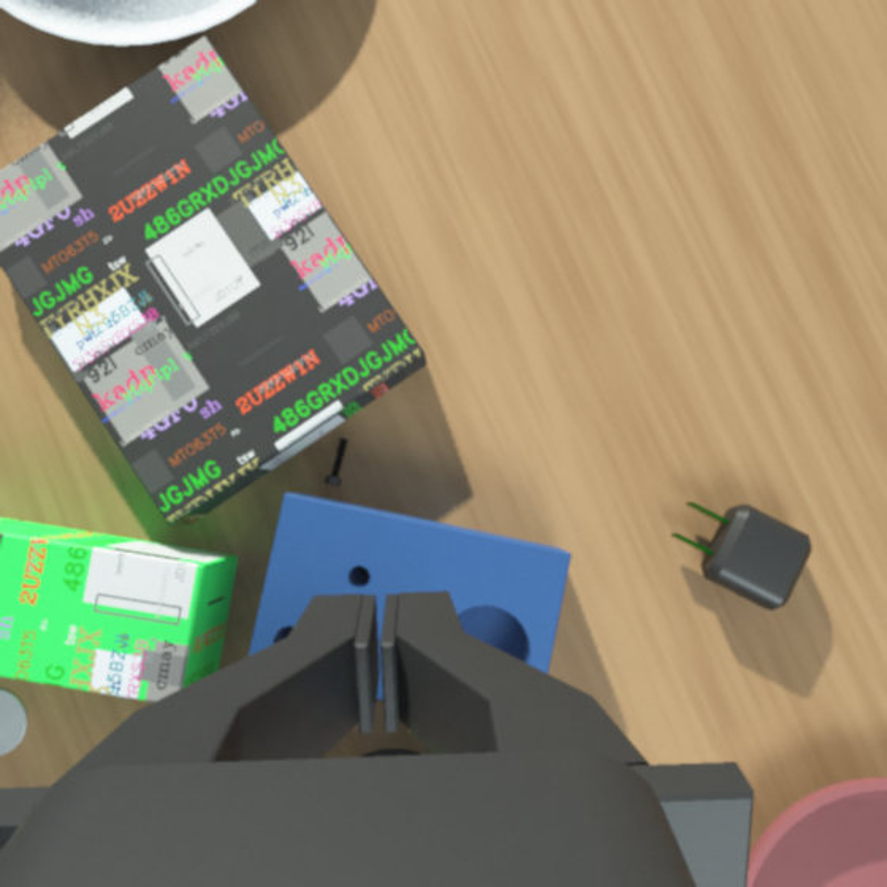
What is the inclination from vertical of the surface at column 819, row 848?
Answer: 90°
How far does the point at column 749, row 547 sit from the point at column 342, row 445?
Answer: 15.2cm
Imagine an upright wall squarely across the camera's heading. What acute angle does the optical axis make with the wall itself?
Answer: 4°
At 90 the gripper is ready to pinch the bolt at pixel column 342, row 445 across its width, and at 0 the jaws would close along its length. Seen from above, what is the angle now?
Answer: 74°
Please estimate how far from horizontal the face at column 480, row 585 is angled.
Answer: 0°
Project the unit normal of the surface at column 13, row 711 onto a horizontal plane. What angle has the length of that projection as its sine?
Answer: 1°
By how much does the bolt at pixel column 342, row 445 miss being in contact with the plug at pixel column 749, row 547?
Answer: 12.4cm
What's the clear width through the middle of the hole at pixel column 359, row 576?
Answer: 0.8cm
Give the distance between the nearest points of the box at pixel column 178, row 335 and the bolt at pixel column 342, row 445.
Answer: 0.5cm
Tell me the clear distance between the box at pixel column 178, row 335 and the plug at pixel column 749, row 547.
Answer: 11.0cm
